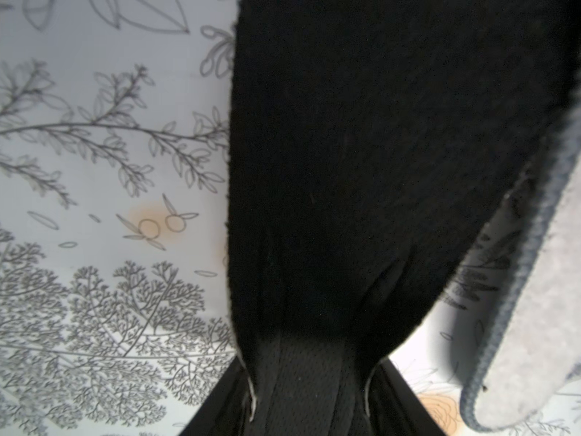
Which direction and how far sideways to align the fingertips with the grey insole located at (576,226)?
Right: 7.8 cm

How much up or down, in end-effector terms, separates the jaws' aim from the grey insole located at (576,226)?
Up: 5.4 cm

